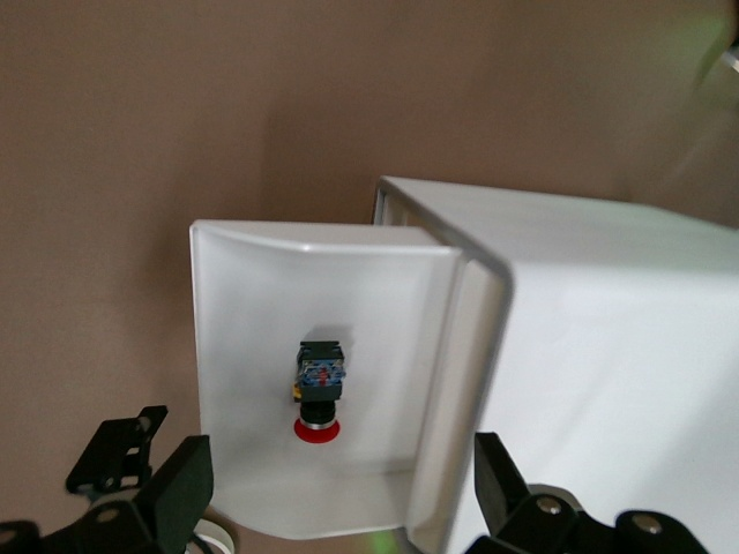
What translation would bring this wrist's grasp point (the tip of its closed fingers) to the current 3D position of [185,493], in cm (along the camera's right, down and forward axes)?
(-4.3, 0.2, -3.6)

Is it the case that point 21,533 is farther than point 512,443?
No

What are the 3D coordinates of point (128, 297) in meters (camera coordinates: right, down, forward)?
(-0.259, 0.020, 0.472)

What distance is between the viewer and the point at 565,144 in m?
0.518

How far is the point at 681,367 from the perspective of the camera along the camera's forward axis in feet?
0.939

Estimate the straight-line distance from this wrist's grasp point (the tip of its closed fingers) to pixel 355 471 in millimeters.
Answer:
304

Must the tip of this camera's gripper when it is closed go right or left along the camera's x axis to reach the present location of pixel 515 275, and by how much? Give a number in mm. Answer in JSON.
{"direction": "right", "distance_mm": 86}

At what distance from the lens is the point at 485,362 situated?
26.7 centimetres

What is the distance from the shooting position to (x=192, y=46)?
39.5 cm

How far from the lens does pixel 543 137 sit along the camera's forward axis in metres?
0.508

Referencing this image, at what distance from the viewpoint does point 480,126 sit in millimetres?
485

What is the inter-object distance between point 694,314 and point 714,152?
433mm

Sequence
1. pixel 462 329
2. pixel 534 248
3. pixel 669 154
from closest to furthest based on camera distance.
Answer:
pixel 534 248
pixel 462 329
pixel 669 154

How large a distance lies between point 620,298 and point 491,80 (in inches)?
12.16

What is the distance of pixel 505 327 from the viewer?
0.799ft

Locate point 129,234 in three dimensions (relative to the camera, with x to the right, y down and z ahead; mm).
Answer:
(-244, -44, 447)

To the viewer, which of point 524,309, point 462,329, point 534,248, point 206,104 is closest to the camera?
point 524,309

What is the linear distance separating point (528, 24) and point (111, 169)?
437mm

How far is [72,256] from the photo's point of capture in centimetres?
44.3

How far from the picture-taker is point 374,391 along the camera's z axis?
40.0cm

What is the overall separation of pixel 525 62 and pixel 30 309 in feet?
1.888

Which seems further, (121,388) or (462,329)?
(121,388)

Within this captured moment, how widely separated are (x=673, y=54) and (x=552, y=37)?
15.9 cm

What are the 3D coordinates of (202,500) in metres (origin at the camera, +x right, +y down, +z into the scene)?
(-0.054, 0.071, 0.141)

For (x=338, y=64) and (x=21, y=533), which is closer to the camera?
(x=21, y=533)

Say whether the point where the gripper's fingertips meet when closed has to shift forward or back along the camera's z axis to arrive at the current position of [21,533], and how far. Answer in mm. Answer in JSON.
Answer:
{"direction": "back", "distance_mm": 68}

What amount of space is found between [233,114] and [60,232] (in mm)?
205
